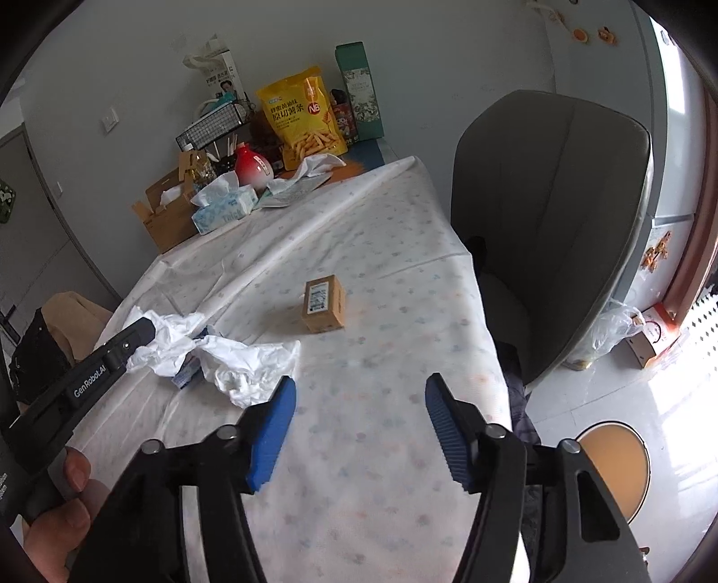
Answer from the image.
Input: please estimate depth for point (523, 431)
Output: Maybe 30.2 centimeters.
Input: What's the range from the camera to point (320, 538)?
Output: It's roughly 13.1 centimeters from the lens.
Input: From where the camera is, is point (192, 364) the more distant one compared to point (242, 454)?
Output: yep
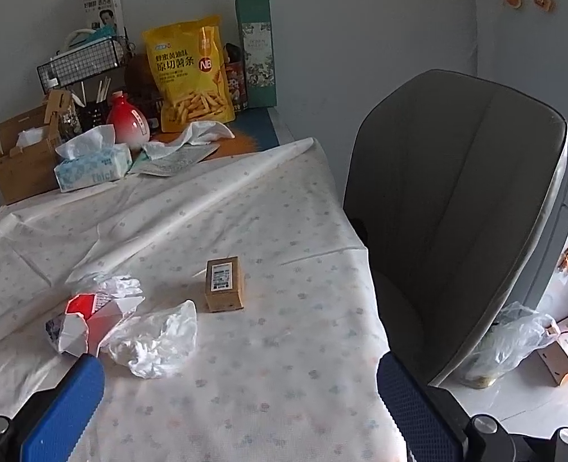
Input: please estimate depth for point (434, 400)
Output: Maybe 7.8 centimeters.
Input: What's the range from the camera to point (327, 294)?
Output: It's roughly 32.6 centimeters from the lens.
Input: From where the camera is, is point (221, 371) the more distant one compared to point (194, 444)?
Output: yep
